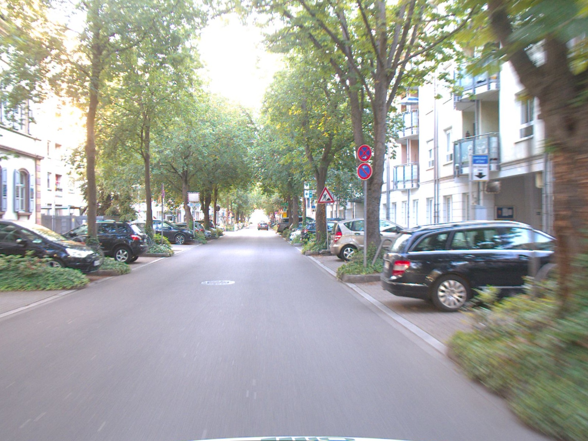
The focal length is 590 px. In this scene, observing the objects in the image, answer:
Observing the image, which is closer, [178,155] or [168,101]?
[168,101]

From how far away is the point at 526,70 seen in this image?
5.62 m

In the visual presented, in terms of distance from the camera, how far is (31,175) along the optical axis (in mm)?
28019

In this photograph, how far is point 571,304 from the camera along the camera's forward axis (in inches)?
209

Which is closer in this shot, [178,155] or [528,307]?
[528,307]

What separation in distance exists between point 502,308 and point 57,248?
1236 cm

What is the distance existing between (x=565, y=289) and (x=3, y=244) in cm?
1400

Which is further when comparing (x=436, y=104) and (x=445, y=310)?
(x=436, y=104)

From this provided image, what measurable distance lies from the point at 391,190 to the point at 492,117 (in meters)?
17.0

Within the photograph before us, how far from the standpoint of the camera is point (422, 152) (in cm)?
3310

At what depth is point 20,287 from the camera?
13.2 m

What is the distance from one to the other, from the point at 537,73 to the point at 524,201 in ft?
65.5

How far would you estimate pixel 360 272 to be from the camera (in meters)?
15.0

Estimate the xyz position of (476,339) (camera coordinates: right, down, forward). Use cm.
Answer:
(195, 121, 640)

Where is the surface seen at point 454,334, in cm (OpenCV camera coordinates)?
(185, 125, 691)

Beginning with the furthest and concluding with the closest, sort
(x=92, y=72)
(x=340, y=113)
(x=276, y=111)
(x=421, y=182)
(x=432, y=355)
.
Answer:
(x=421, y=182)
(x=340, y=113)
(x=276, y=111)
(x=92, y=72)
(x=432, y=355)

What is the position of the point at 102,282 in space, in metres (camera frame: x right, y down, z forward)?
(-4.77, 1.49, 14.69)

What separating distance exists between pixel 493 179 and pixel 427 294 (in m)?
13.9

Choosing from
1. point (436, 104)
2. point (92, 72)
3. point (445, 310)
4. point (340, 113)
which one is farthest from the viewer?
point (436, 104)

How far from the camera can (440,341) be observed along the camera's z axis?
24.5ft

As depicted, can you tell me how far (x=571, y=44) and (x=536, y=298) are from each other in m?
2.46

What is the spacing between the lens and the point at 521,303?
5.84 metres

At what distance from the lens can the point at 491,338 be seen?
20.3 feet
